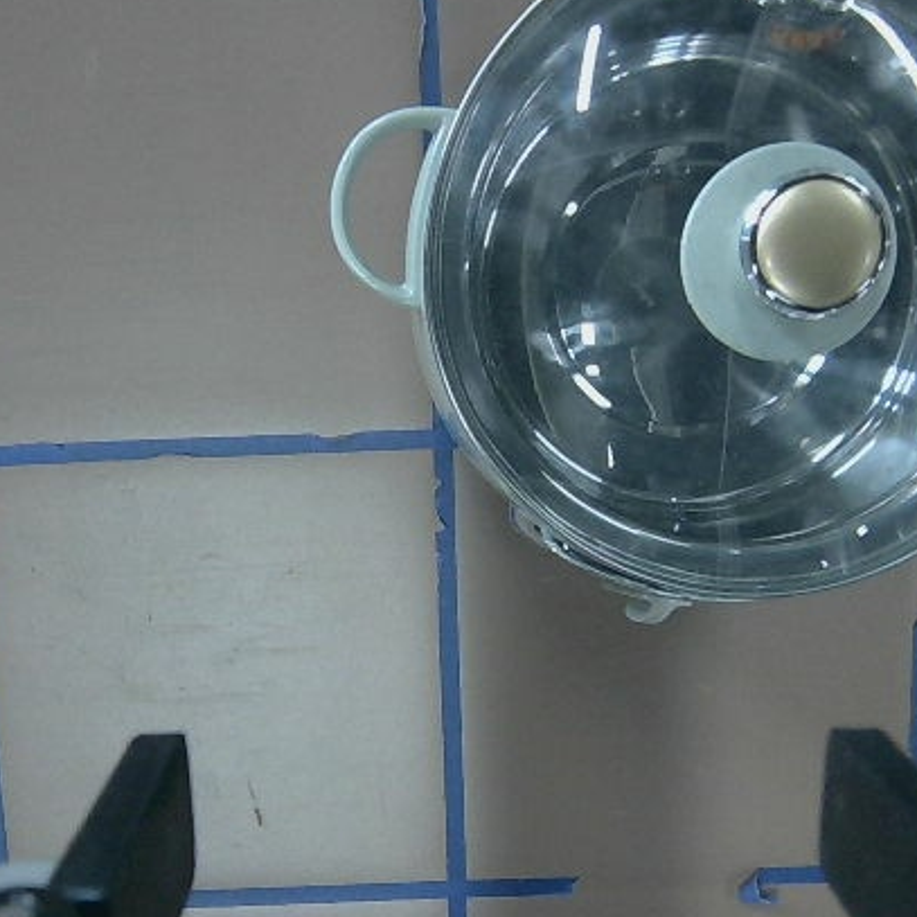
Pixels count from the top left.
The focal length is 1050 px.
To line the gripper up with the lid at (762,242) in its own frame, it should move 84 mm right and 82 mm up.
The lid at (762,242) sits 212 mm from the gripper's fingertips.
